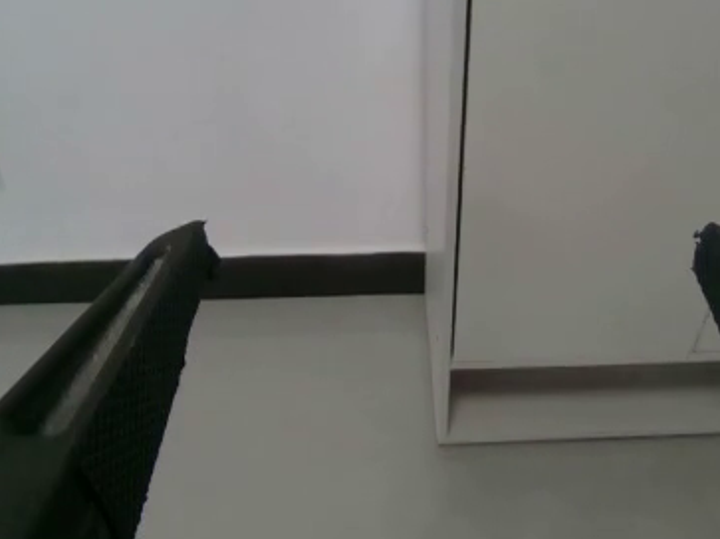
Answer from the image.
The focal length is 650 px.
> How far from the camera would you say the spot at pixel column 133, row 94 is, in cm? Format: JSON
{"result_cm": 63.3}
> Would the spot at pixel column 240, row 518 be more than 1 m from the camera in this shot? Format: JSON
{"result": false}
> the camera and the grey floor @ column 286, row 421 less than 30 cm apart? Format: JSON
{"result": false}
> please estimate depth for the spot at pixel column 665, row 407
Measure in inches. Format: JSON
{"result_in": 24.2}
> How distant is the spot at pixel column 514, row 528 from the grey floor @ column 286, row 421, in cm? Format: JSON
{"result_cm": 23.9}
